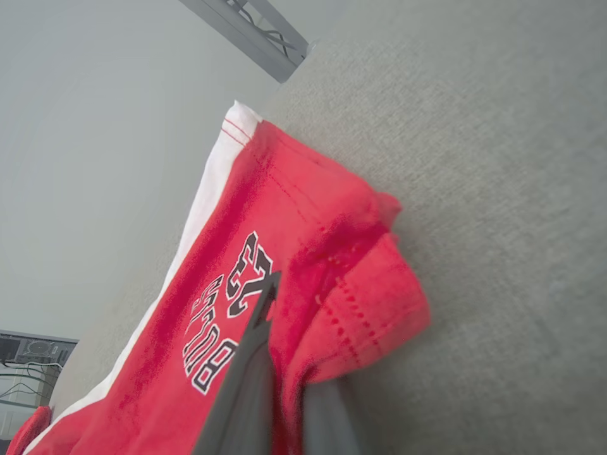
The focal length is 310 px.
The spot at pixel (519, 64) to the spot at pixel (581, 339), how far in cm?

It's about 7.1cm.

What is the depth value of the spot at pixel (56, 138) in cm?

The camera is 48.2cm from the spot at pixel (56, 138).

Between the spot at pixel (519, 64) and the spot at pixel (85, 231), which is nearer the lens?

The nearer one is the spot at pixel (519, 64).

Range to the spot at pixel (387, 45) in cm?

13.4cm, roughly.

